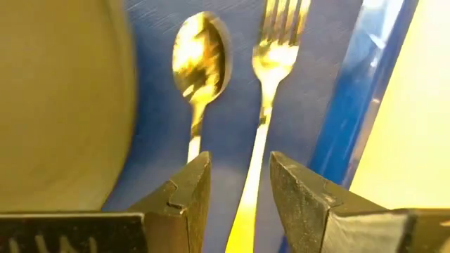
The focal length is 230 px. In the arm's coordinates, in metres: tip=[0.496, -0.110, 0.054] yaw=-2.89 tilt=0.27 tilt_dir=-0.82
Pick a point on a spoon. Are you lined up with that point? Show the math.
Spoon: at (200, 52)
Where the gripper would land: (248, 142)
Gap right in the image ~ -0.034 m
Gap up in the image ~ 0.062 m
Image right, in the arm's axes = (cos(yaw), sin(yaw)) = (cos(-2.89), sin(-2.89)) = (-0.969, -0.249)
Image up, in the arm's axes = (-sin(yaw), cos(yaw)) = (0.249, -0.969)
Move = gap right * image right + gap up * image up = -0.034 * (-0.969, -0.249) + 0.062 * (0.249, -0.969) = (0.048, -0.052) m
Goal = tip + move = (0.496, -0.110) + (0.048, -0.052) = (0.544, -0.162) m
Length of the move = sqrt(0.048**2 + (-0.052)**2) = 0.071 m
Lined up (within 0.02 m)? 0.071 >= 0.02, so no
